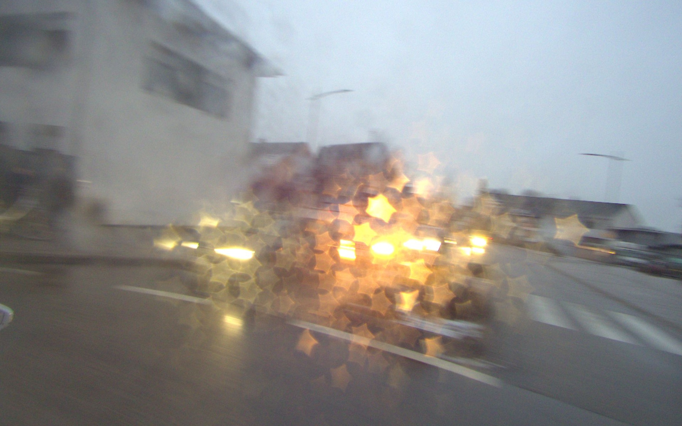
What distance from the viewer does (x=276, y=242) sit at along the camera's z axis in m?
6.88

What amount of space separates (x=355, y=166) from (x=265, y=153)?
14172 millimetres

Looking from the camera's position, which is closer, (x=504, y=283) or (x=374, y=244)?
(x=374, y=244)

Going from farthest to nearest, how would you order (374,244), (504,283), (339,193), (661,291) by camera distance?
(339,193) → (661,291) → (504,283) → (374,244)

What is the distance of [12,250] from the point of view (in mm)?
6753

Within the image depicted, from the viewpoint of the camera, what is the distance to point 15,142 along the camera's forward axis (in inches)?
447

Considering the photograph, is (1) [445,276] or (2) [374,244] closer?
(1) [445,276]

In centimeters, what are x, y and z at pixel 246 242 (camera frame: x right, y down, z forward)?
(-173, 34, 632)

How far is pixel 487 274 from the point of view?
12.1 meters

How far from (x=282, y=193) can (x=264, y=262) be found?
106 feet

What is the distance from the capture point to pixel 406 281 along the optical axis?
17.6 ft

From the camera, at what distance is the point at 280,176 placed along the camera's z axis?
129ft

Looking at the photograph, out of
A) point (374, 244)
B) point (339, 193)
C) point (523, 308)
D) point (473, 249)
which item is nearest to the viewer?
point (523, 308)

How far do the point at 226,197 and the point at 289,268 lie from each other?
388 inches

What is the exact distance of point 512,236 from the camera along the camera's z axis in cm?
5969

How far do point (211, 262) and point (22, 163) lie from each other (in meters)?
7.66

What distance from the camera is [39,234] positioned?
7832 mm

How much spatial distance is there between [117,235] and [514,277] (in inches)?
593

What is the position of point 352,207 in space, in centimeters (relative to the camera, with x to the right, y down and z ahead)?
(89, -132, 3127)

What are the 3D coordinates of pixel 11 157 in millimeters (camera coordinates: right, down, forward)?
(-8922, -1697, 9443)

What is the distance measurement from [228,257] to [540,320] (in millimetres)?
6219

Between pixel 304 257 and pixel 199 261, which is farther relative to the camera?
pixel 304 257

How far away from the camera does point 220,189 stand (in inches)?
609
